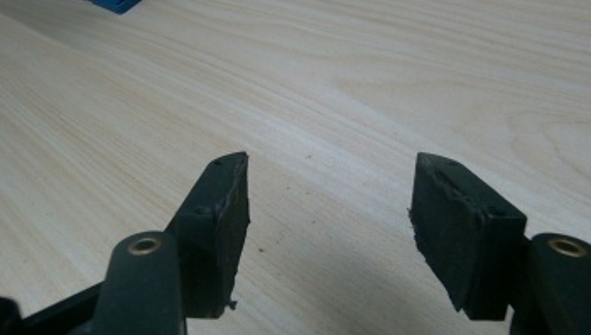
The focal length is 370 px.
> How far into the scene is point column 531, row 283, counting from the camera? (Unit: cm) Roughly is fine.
6 centimetres or so.
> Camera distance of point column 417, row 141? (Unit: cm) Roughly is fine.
Maybe 15 centimetres.
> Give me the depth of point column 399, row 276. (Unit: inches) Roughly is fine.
Depth: 5 inches.
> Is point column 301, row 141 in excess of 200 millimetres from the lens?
no
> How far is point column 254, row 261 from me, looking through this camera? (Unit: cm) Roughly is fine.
About 14 centimetres.
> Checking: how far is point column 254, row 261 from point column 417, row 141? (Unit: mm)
The distance is about 81 millimetres.
